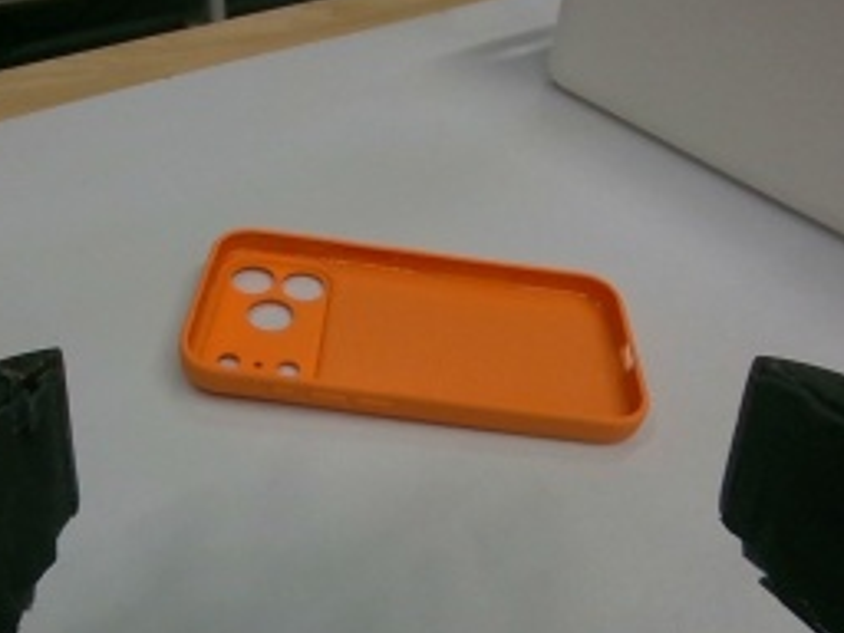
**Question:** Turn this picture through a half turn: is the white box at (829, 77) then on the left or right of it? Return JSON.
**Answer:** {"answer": "left"}

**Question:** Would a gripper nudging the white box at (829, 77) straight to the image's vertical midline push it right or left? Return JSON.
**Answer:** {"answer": "left"}

